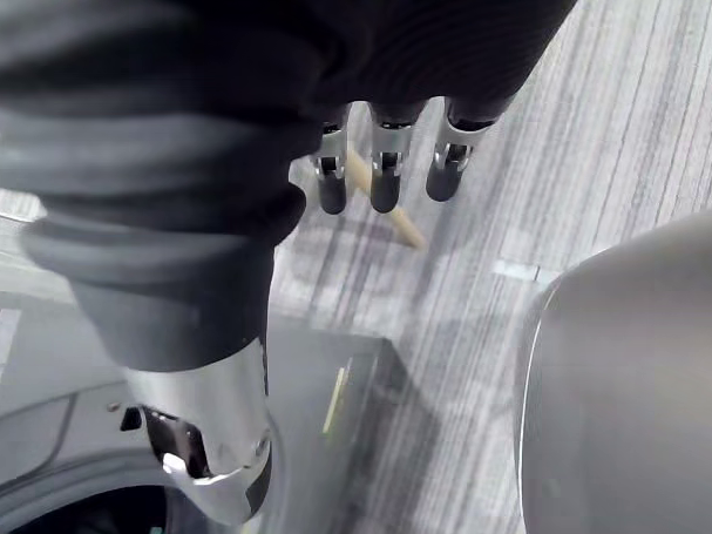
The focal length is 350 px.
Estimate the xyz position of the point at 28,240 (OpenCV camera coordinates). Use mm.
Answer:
(-43, -4, 45)

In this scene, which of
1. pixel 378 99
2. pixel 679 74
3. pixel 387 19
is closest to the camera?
pixel 387 19

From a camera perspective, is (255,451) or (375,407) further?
(375,407)

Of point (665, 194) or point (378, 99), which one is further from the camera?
point (665, 194)

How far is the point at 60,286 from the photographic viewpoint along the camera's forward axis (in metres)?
0.210

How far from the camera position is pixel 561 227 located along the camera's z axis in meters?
0.549

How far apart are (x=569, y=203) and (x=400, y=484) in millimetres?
510

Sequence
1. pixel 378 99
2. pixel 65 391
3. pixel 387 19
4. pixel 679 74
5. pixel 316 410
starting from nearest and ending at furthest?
pixel 387 19
pixel 378 99
pixel 65 391
pixel 316 410
pixel 679 74

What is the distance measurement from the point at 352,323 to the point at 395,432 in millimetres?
201

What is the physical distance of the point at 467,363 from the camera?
55.9 centimetres

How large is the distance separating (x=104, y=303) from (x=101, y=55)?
0.094ft

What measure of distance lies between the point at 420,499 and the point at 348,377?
0.230m

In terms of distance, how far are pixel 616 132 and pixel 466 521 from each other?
2.021 ft

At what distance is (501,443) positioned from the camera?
0.514m

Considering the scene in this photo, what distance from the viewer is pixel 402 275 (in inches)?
25.18

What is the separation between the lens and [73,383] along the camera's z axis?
20.1cm

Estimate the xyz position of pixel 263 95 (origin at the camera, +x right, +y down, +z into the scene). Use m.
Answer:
(-0.011, -0.021, 0.045)

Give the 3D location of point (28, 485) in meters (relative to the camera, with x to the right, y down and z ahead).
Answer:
(-0.191, 0.128, 0.192)

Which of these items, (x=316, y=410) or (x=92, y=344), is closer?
(x=92, y=344)

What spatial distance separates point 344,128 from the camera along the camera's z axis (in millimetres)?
125

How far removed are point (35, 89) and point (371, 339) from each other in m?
0.546

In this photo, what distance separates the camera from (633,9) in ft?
1.896

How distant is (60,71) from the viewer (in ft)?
0.116
